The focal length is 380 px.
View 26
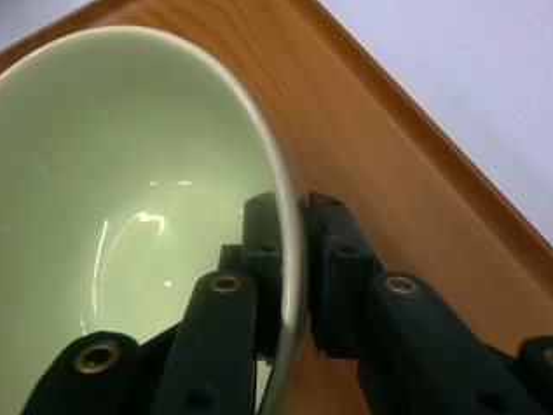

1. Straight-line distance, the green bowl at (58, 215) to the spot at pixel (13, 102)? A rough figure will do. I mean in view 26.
~5cm
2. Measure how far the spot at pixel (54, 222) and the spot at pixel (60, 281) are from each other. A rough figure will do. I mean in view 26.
~3cm
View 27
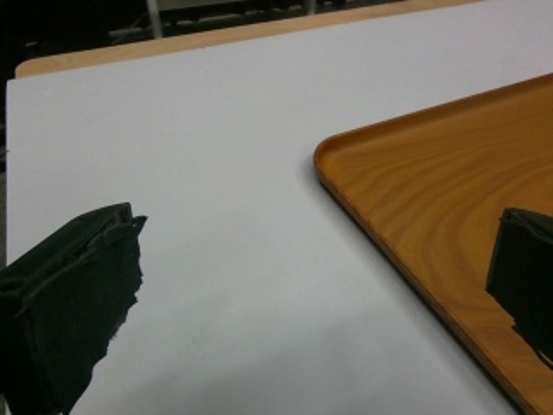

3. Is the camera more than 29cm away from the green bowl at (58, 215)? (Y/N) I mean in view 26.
N
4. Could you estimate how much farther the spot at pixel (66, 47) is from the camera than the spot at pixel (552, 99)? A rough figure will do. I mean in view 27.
~123cm
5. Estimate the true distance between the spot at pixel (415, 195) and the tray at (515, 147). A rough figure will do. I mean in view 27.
~11cm
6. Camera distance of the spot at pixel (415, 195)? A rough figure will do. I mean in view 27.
~26cm
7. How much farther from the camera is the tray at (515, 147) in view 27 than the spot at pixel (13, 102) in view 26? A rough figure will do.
17cm
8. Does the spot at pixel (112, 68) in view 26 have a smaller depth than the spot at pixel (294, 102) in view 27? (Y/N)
Y
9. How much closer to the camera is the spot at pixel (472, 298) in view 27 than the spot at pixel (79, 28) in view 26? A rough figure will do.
4cm
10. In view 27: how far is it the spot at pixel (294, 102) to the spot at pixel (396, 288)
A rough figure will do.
~21cm
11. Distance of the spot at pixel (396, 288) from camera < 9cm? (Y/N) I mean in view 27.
N
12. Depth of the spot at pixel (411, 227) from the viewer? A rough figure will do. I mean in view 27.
~24cm
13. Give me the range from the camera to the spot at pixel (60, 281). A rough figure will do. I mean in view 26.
~16cm
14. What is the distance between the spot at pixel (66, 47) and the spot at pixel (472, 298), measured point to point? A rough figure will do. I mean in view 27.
~186cm
